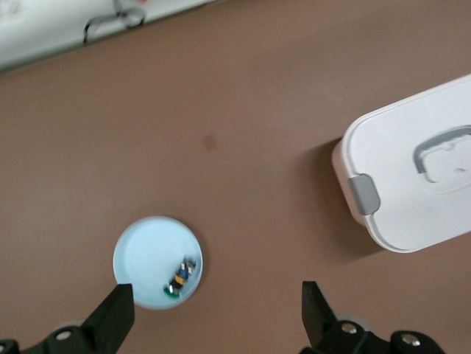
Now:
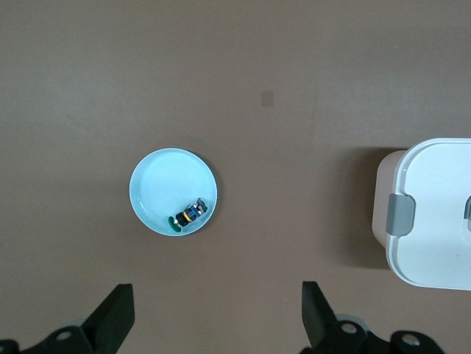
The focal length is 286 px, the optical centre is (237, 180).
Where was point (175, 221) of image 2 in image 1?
[170, 289]
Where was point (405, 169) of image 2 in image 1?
[349, 153]
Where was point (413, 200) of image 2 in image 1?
[368, 176]
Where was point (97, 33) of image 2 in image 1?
[36, 146]
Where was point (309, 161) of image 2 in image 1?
[270, 181]
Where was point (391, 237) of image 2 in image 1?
[367, 217]
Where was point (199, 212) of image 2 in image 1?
[189, 268]
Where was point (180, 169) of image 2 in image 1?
[157, 236]
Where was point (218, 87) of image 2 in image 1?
[163, 149]
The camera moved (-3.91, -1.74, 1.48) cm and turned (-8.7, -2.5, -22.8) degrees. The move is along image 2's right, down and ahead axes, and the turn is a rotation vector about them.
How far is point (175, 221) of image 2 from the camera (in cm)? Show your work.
Match in image 1: (170, 289)
Lens distortion: small
With the camera's turn undone = (170, 289) rotated by (8.7, 2.5, 22.8) degrees = (158, 212)
Shift in x = 158 - 175 = -17 px
Pixels from centre = 158 - 237 = -79 px
Depth = (focal length * move right - pixels from centre * move ahead) / shift = (286 * (-3.91) - (-79) * 1.48) / (-17) = (-1118.26 - (-116.92)) / (-17) = -1001.34 / (-17) = 58.9 cm
